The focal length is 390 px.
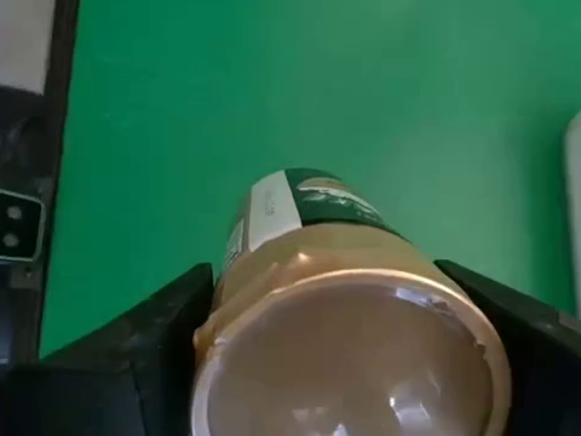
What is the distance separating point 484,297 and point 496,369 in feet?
0.05

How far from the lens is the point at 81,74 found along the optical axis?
0.971 feet

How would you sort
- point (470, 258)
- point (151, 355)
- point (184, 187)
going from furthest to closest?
point (184, 187) → point (470, 258) → point (151, 355)

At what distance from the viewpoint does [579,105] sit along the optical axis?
24.0 centimetres

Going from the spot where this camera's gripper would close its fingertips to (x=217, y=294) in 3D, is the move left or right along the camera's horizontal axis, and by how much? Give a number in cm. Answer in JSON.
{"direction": "left", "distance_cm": 2.4}

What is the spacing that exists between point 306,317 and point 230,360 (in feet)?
0.05

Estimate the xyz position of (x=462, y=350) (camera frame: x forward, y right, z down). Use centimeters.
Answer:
(6.9, 3.0, 2.3)

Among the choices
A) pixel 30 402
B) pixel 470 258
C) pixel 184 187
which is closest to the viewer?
pixel 30 402

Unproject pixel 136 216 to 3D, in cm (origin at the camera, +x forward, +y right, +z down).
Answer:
(27.1, -10.8, -0.1)

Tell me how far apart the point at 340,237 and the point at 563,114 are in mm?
239

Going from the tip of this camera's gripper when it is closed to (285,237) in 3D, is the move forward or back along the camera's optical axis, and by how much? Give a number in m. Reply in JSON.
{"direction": "back", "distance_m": 0.031}

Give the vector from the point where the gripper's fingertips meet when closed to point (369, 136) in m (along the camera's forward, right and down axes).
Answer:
(0.147, 0.042, -0.072)

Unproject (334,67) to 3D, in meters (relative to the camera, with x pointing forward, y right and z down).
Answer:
(0.267, 0.030, -0.102)

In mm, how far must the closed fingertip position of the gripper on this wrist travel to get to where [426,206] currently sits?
157

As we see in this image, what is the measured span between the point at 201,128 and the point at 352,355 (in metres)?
0.24

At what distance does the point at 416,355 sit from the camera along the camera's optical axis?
0.224ft

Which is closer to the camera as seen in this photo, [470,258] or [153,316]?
[153,316]

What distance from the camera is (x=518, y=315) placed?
0.07 m

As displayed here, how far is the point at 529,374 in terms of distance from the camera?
6.6 centimetres

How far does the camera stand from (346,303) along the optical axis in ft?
0.21

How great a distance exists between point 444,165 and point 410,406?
20.2 cm

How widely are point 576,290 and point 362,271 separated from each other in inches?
8.79

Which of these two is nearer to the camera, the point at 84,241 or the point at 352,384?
the point at 352,384

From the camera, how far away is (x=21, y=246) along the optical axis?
244 millimetres

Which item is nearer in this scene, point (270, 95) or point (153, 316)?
point (153, 316)

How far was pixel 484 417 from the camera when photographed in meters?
0.07

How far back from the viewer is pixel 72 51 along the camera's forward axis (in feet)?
0.98
